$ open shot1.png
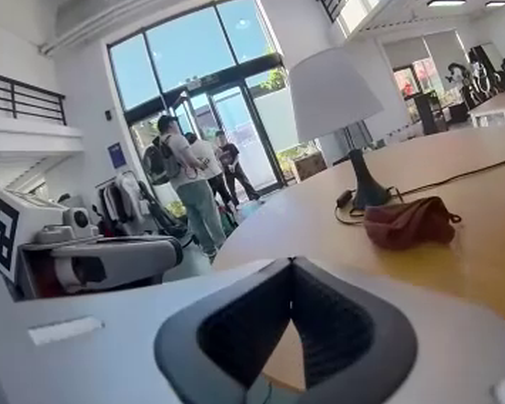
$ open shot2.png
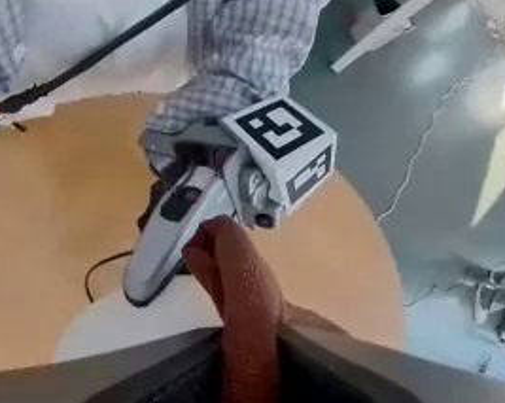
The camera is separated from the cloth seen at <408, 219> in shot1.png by 0.25 metres.
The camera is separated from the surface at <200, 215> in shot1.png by 2.37 metres.
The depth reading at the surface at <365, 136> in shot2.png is 1.42 metres.
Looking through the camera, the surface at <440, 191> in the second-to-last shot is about 0.32 metres away.
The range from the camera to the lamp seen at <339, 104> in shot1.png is 0.33 metres.
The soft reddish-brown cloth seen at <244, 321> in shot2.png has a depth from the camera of 0.10 metres.
